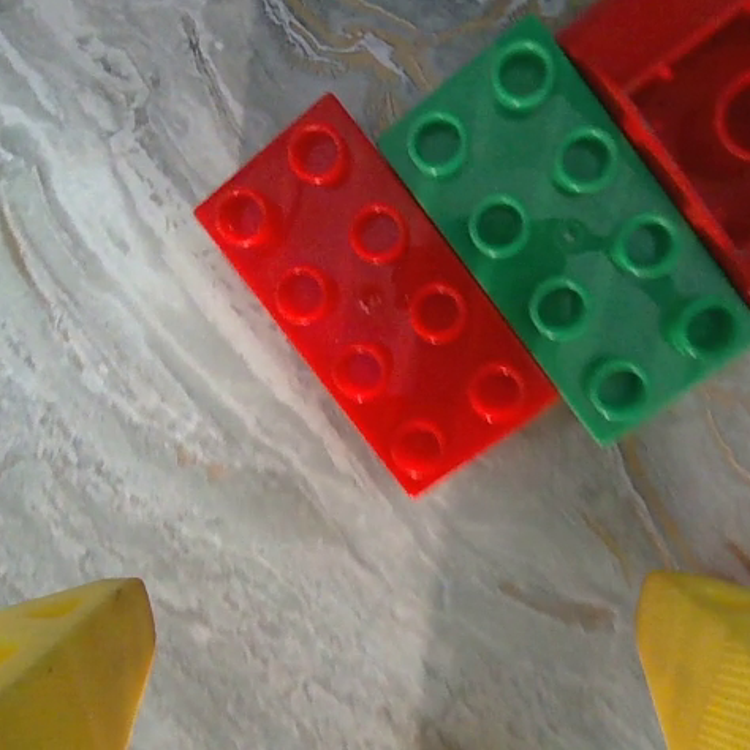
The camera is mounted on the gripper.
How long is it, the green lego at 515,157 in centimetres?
6.2 cm
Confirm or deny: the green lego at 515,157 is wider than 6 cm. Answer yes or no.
No
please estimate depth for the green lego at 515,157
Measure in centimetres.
9.6 cm
